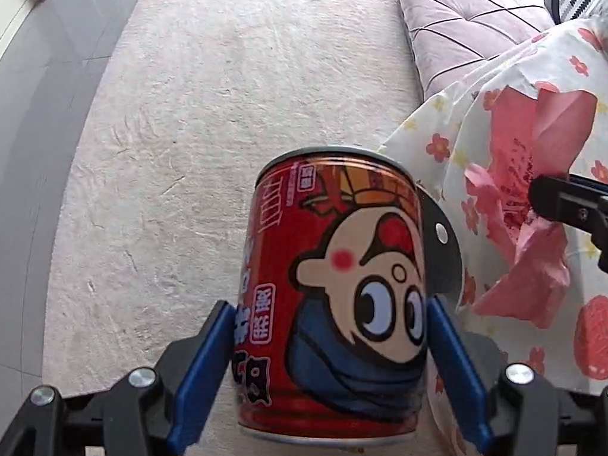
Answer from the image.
The physical width of the red can at (330, 314) comes out to 5.5 cm.
